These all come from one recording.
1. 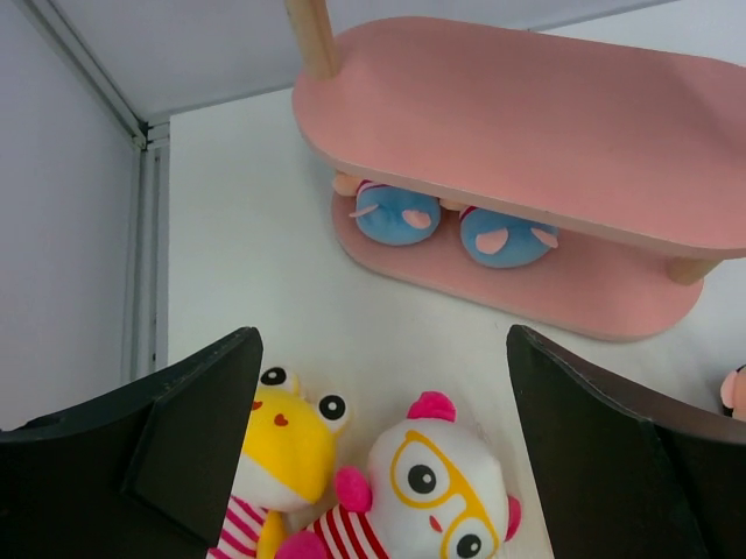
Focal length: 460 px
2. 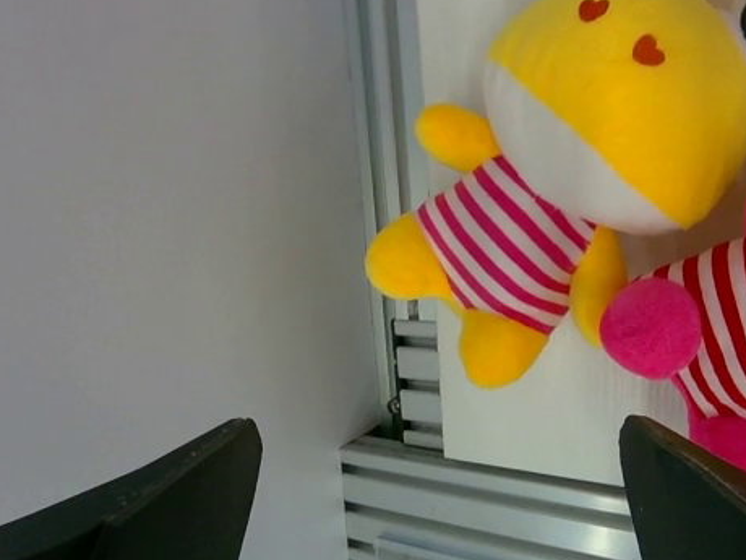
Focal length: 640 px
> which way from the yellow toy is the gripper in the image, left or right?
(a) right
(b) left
b
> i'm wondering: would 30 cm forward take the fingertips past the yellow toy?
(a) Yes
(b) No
a
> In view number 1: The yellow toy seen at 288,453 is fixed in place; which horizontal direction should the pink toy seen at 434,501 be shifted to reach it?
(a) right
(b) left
b
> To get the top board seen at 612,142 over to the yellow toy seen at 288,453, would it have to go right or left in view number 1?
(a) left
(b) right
a
